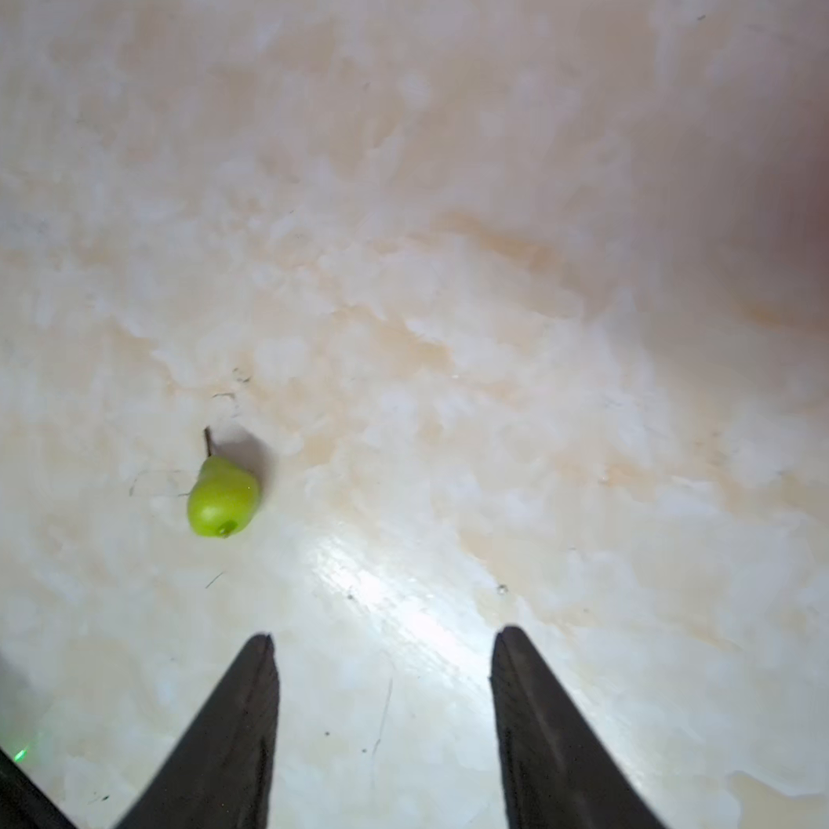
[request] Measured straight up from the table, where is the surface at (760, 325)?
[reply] 0.0 centimeters.
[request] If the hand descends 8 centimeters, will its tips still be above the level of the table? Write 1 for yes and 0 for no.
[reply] 1.
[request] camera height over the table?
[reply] 21.8 centimeters.
